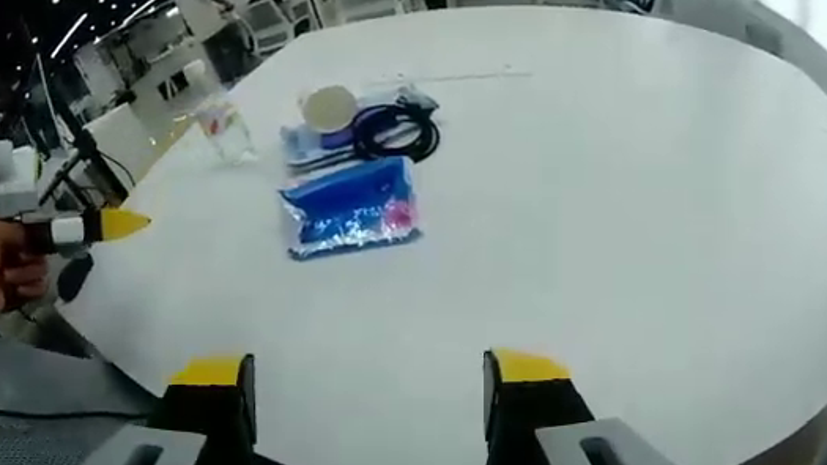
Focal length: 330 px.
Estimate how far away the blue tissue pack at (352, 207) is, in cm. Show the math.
Actual size ~ 12.6 cm
Opposite edges: (291, 218), (415, 197)
Size in the image = sqrt((415 - 291)**2 + (218 - 197)**2) = 126 px
Depth = focal length * actual size / size in the image = 330 * 12.6 / 126 = 33.0 cm
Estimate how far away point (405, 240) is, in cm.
30.6
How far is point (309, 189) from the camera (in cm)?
33.0
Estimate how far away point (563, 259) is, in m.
0.24
